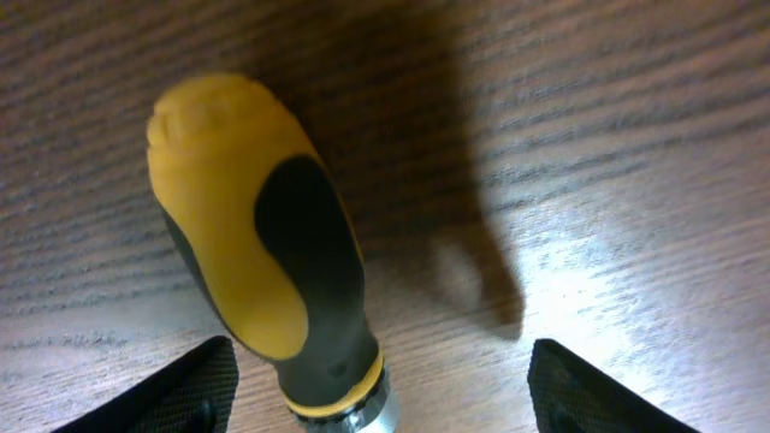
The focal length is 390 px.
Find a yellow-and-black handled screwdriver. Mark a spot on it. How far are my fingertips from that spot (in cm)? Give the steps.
Where the fingertips would meet: pixel (380, 358), depth ≈ 9.5 cm
Yellow-and-black handled screwdriver: pixel (259, 257), depth ≈ 6.2 cm
Ahead = object depth − fingertip depth = 6.2 − 9.5 = -3.3 cm
Right of the fingertips ≈ -1.9 cm
Down from the fingertips ≈ -2.8 cm
Straight-line distance = √(ahead² + right² + down²) = √((-3.3)² + (-1.9)² + (-2.8)²) = 4.7 cm
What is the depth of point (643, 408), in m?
0.062
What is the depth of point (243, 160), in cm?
6.0
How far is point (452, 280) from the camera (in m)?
0.098
